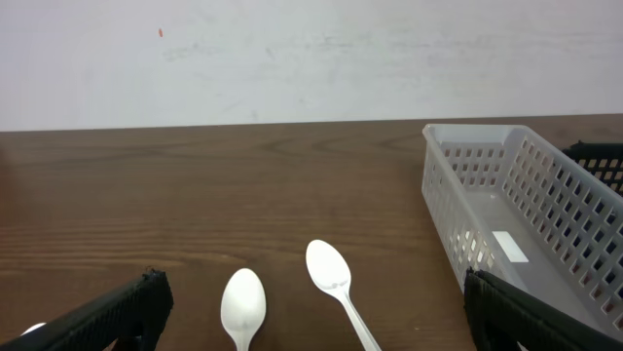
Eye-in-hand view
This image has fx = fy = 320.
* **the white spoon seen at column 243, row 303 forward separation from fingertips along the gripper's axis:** 5 in.
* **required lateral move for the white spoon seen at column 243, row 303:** Left.
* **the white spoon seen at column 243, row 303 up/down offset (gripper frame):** Down: 6 in.
